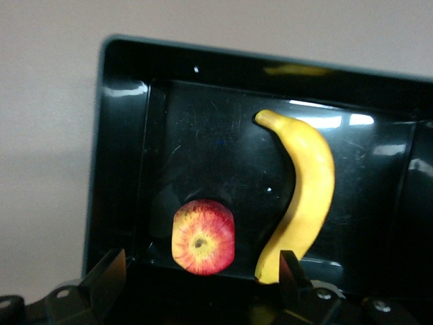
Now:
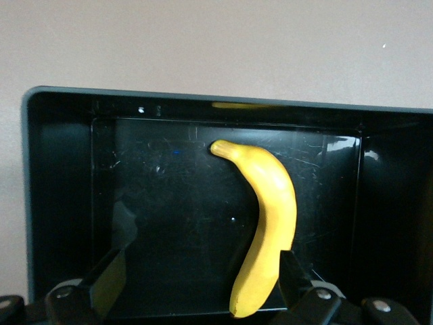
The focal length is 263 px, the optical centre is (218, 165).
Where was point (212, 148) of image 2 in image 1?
[256, 117]
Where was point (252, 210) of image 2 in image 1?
[289, 183]
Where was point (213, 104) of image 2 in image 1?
[264, 68]
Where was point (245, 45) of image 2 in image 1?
[301, 19]
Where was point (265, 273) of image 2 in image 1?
[295, 242]
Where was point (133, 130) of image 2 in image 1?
[186, 93]
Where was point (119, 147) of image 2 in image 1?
[171, 108]
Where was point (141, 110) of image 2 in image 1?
[196, 70]
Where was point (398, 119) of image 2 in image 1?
out of view
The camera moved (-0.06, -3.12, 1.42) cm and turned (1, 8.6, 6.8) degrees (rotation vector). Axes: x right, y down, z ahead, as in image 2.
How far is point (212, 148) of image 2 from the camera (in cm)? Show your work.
Match in image 1: (256, 117)
Lens distortion: small
Without the rotation = (256, 117) rotated by (-1, -8.6, -6.8) degrees = (211, 120)
Parallax in y = 120 - 148 = -28 px
Pixels from centre = 120 - 165 = -45 px
Depth = (focal length * move down - pixels from centre * move ahead) / parallax = (263 * (-3.12) - (-45) * 1.42) / (-28) = (-820.56 - (-63.9)) / (-28) = -756.66 / (-28) = 27.0 cm
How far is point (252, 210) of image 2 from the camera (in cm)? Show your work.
Match in image 1: (289, 183)
Lens distortion: small
Without the rotation = (289, 183) rotated by (-1, -8.6, -6.8) degrees = (250, 181)
Parallax in y = 181 - 210 = -29 px
Pixels from centre = 181 - 165 = 16 px
Depth = (focal length * move down - pixels from centre * move ahead) / parallax = (263 * (-3.12) - 16 * 1.42) / (-29) = (-820.56 - 22.72) / (-29) = -843.28 / (-29) = 29.1 cm
